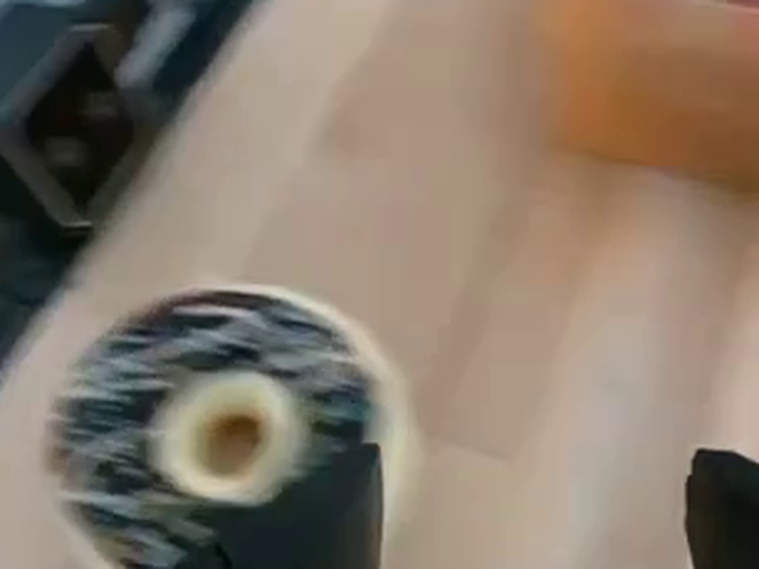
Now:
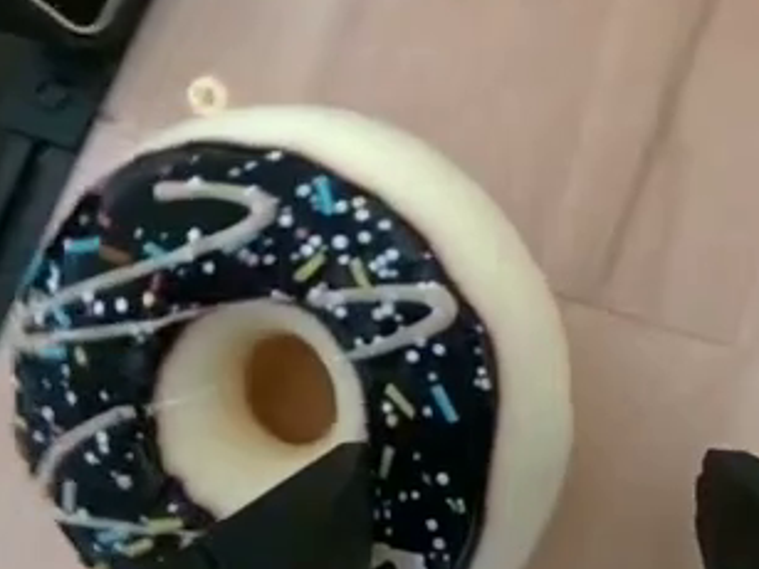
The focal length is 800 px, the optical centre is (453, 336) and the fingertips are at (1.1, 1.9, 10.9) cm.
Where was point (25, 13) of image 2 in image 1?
[30, 208]
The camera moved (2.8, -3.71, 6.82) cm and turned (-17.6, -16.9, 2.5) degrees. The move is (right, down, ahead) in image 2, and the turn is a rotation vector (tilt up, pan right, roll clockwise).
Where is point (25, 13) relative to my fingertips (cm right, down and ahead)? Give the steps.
Same point in image 1: (30, 208)
Lens distortion: small
Without the rotation = (30, 208) rotated by (17.6, 16.9, -2.5) degrees = (264, -24)
Parallax in x = 264 - 25 = 239 px
Pixels from centre = 264 - 453 = -189 px
Depth = (focal length × move right - pixels from centre × move ahead) / parallax = (800 × 2.8 - (-189) × 6.82) / 239 = (2240 - (-1288.98)) / 239 = 3528.98 / 239 = 14.8 cm
Right of the camera = (x - centre x) × depth / focal length = (25 - 453) × 14.8 / 800 = -7.9 cm
Down from the camera = (y - centre y) × depth / focal length = (13 - 336) × 14.8 / 800 = -6.0 cm
From the fingertips = (right, down, depth) - fingertips = (-7.9, -6.0, 14.8) - (1.1, 1.9, 10.9) = (-9.0, -7.9, 3.9) cm
Would the fingertips close on that exact spot? no
